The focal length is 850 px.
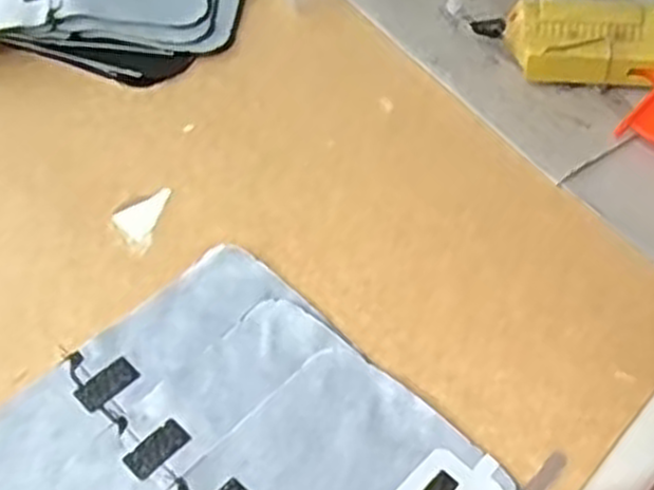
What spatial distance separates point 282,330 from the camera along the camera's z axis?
44.1 centimetres

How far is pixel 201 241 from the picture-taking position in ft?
1.587

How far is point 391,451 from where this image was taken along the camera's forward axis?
1.300 ft

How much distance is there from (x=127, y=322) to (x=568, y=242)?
0.240 meters

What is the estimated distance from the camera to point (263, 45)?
1.877ft

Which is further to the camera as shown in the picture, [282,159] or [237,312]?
[282,159]

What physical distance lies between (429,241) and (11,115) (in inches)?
10.83

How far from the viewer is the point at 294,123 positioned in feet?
1.744

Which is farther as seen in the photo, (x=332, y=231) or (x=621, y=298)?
(x=332, y=231)

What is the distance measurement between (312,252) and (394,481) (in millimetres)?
140

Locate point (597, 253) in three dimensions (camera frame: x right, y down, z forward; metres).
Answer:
(0.148, 0.005, 0.448)

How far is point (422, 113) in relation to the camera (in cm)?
52.4

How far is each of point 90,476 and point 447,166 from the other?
0.833ft

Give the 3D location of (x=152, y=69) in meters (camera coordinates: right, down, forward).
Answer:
(-0.111, -0.114, 0.566)

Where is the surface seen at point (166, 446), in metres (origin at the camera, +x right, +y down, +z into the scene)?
(-0.074, 0.095, 0.412)

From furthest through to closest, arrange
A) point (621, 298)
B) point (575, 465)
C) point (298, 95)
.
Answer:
point (298, 95) → point (621, 298) → point (575, 465)

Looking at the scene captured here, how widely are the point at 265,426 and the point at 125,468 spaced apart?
66 millimetres

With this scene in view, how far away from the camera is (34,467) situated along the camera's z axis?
417 mm

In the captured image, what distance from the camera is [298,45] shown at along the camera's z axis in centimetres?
56.8

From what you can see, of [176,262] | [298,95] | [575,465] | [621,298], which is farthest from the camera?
[298,95]

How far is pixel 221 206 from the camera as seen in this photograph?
19.56 inches

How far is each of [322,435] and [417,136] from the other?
201mm

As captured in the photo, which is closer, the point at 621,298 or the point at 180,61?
the point at 621,298
